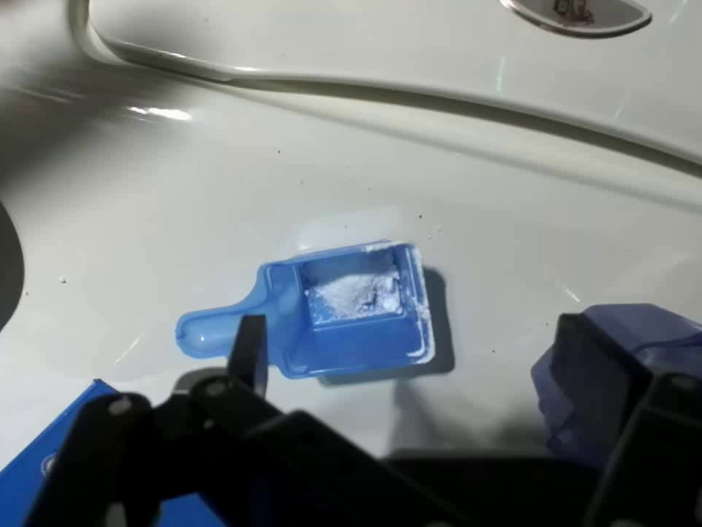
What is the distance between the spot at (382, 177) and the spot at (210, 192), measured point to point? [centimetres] approximately 9.5 cm
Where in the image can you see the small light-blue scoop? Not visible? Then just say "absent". (346, 352)
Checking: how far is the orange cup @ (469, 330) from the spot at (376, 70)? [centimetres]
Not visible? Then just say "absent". absent
